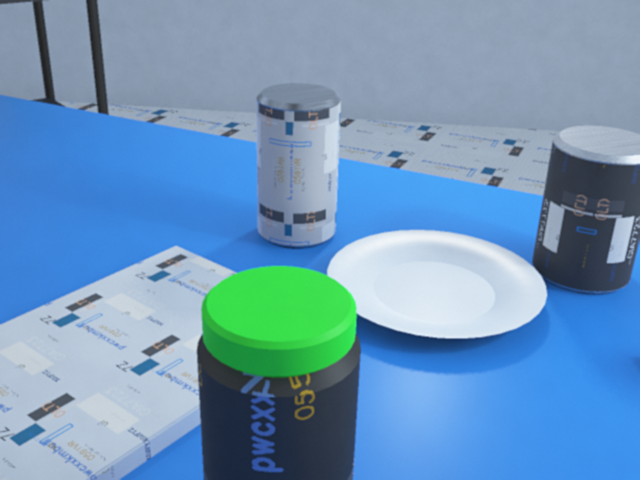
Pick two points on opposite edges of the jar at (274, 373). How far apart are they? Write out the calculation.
Physical size ≈ 5.9 cm
Edges: (198, 373), (359, 373)
Apparent size = 359 − 198 = 161 px
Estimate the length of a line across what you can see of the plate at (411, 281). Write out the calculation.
Physical size ≈ 15.6 cm
Edges: (328, 272), (546, 296)
Apparent size = √((546 − 328)² + (296 − 272)²) = 219 px
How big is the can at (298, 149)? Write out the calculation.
Physical size ≈ 13.2 cm
Edges: (298, 83), (298, 248)
Apparent size = 248 − 83 = 165 px
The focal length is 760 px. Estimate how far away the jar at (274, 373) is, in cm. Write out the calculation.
Depth = focal length × physical size ÷ apparent size = 760 × 5.9 ÷ 161 = 27.9 cm
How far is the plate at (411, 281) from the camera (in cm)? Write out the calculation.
Depth = focal length × physical size ÷ apparent size = 760 × 15.6 ÷ 219 = 54.1 cm
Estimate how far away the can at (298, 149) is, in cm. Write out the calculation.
Depth = focal length × physical size ÷ apparent size = 760 × 13.2 ÷ 165 = 60.8 cm
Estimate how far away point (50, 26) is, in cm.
314.6
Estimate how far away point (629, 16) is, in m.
2.887
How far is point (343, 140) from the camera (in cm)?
293.2
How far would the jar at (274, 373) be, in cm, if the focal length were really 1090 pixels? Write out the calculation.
Depth = focal length × physical size ÷ apparent size = 1090 × 5.9 ÷ 161 = 39.9 cm
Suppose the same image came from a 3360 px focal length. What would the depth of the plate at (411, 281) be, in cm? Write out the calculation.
Depth = focal length × physical size ÷ apparent size = 3360 × 15.6 ÷ 219 = 239.3 cm
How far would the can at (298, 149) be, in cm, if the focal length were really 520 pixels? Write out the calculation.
Depth = focal length × physical size ÷ apparent size = 520 × 13.2 ÷ 165 = 41.6 cm
